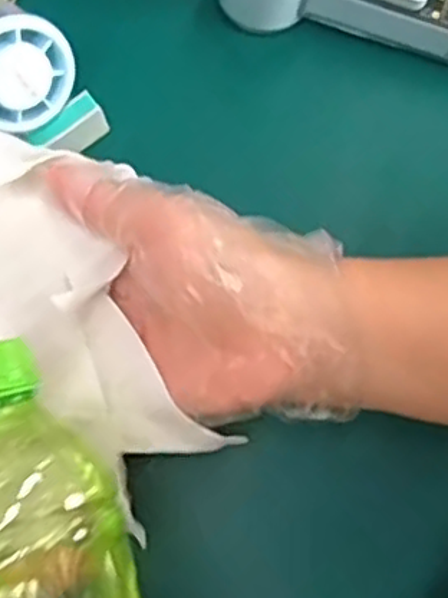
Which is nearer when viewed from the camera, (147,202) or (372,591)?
(147,202)

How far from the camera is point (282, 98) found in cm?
47.3

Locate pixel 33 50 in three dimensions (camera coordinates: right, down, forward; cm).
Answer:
(-9.0, -11.7, 37.8)

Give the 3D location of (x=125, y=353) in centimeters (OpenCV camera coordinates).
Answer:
(-4.0, 2.1, 34.3)

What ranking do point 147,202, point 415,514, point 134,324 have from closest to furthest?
point 147,202, point 134,324, point 415,514

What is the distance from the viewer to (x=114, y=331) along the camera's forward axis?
0.34 metres

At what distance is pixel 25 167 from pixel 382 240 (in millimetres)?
249

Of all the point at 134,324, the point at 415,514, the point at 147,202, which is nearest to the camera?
the point at 147,202

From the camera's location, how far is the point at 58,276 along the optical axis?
34.0 centimetres

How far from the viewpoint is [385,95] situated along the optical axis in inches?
17.92

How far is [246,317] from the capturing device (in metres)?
0.30

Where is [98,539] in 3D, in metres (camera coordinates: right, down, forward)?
(-0.042, 0.079, 0.293)

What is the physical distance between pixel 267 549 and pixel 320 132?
228 millimetres

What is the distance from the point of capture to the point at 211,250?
11.66 inches

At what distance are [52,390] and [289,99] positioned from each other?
225mm

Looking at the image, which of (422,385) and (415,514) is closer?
(422,385)

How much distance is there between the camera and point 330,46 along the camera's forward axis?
446 mm

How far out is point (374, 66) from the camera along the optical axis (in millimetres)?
447

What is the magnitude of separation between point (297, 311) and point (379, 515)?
146 mm

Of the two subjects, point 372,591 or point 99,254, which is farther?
point 372,591

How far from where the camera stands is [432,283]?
0.33 metres

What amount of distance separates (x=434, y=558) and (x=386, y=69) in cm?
24.9

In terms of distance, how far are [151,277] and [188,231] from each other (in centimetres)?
2.5
